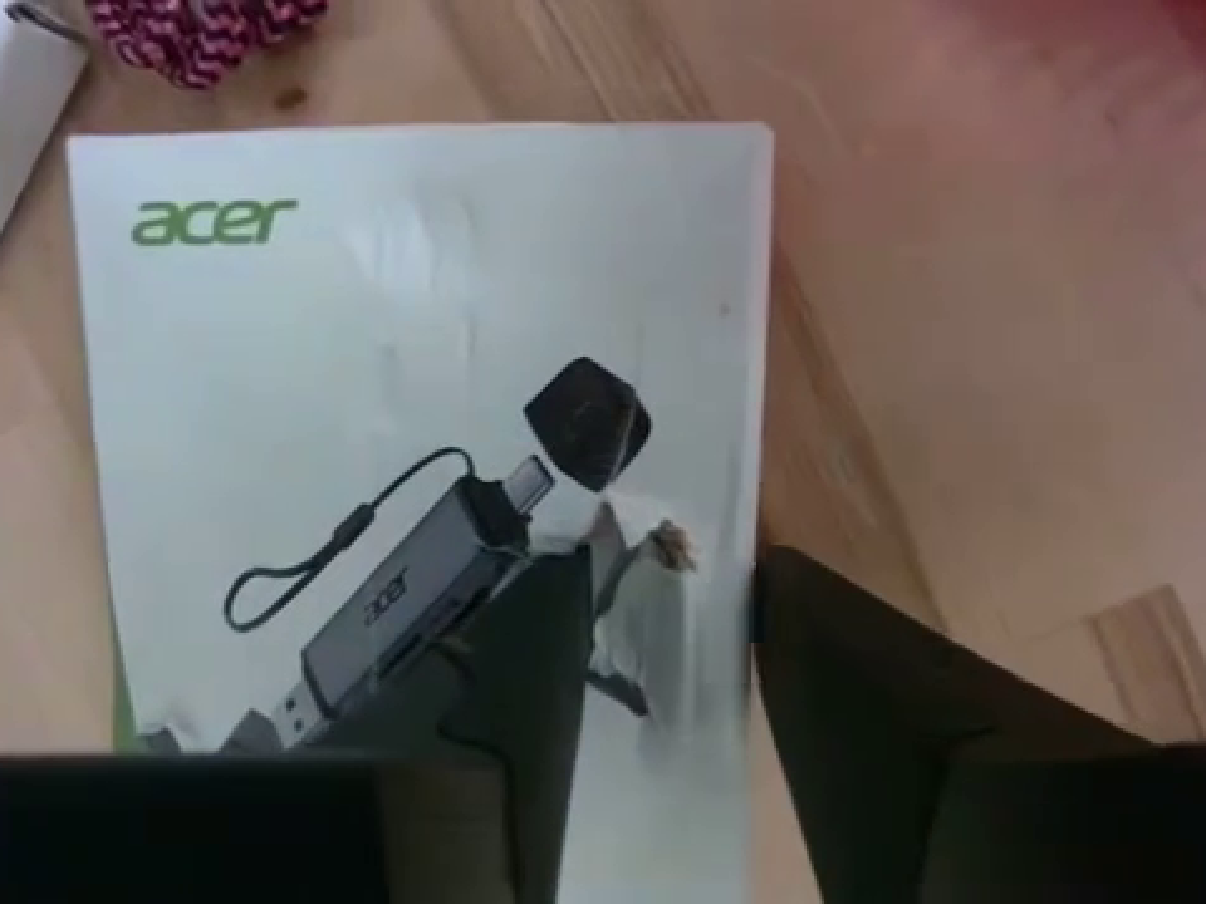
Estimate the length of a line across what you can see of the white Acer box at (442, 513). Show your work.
Actual size ≈ 9.0 cm
Edges: (104, 513), (755, 513)
Size in pixels = 755 − 104 = 651 px
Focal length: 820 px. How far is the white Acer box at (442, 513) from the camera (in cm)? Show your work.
Depth = focal length × actual size ÷ size in pixels = 820 × 9.0 ÷ 651 = 11.3 cm
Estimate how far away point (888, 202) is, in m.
0.101
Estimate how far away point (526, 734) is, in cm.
6.6
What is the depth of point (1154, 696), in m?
0.107
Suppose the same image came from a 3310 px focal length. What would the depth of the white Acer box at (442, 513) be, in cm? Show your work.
Depth = focal length × actual size ÷ size in pixels = 3310 × 9.0 ÷ 651 = 45.8 cm
